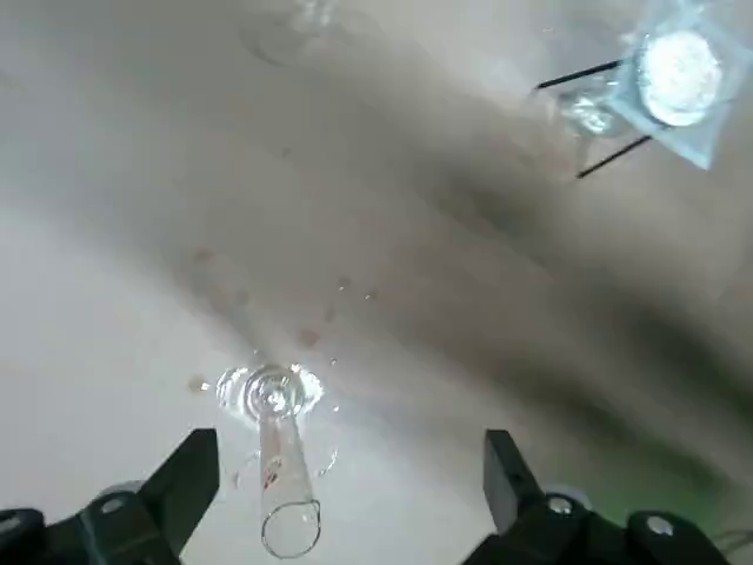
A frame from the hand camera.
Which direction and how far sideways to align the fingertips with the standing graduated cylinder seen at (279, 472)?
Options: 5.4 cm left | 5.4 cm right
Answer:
5.4 cm left
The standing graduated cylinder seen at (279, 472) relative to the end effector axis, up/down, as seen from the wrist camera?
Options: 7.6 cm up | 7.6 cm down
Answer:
7.6 cm down
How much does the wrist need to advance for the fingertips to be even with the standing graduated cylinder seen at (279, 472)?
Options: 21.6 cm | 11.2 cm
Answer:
11.2 cm
